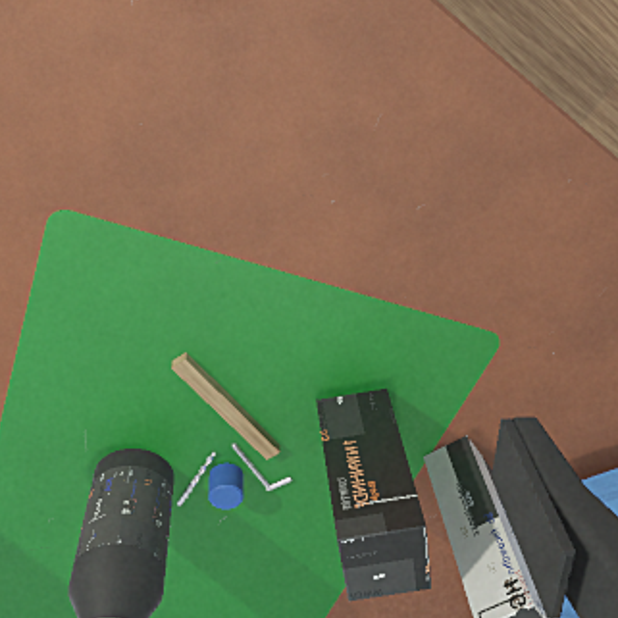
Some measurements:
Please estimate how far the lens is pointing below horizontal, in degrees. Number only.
55
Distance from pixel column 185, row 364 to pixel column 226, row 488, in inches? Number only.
3.7
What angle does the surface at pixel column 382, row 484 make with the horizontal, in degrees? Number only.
90
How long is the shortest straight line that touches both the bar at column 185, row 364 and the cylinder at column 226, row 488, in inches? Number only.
0.9
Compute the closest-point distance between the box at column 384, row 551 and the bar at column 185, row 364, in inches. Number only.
1.1
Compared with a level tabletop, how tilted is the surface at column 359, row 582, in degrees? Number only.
0
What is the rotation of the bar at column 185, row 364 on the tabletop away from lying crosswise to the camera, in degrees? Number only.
56
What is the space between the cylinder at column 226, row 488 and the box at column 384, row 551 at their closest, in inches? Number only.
2.3
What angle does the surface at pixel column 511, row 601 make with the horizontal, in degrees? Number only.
89
